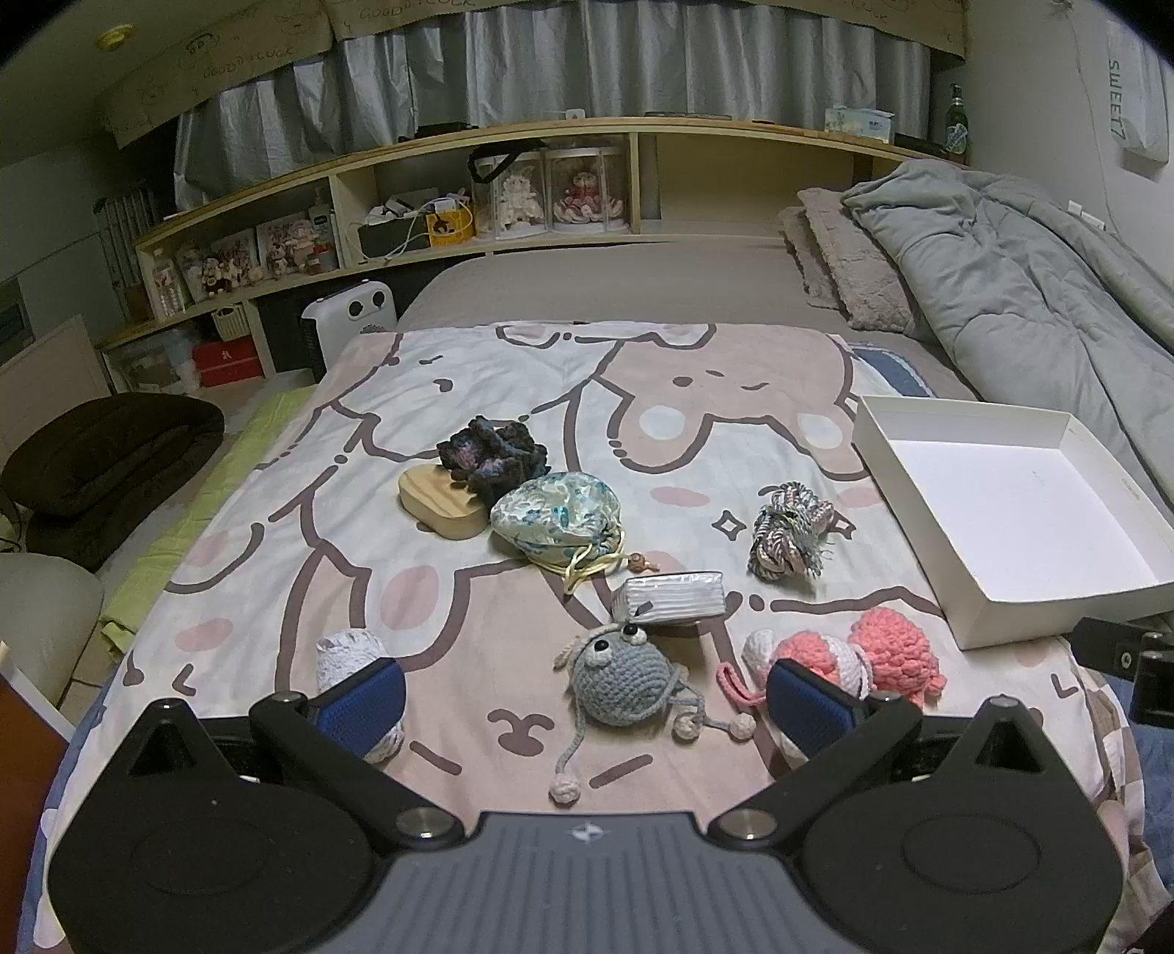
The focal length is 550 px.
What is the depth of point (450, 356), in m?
0.667
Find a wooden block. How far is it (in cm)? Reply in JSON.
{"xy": [430, 494], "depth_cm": 42.8}
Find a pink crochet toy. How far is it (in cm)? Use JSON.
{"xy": [886, 650], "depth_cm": 27.4}
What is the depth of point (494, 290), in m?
0.915
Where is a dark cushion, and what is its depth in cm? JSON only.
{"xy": [169, 422], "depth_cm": 89.4}
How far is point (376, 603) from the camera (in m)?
0.356
